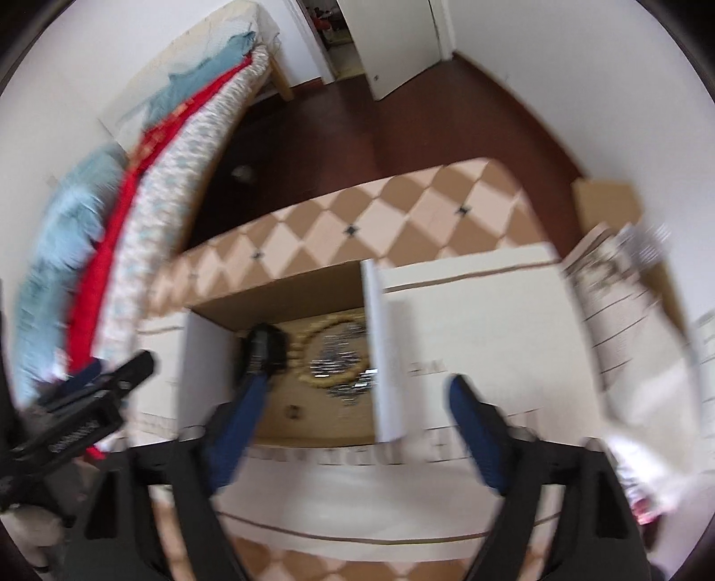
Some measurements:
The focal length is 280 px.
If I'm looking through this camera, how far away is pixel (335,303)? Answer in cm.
approx. 24.3cm
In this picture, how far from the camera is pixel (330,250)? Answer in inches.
approx. 11.5in
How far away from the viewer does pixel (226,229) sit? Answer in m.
approx. 1.118m
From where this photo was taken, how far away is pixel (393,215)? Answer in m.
approx. 0.285m
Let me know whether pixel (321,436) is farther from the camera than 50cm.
no
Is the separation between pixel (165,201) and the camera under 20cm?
no
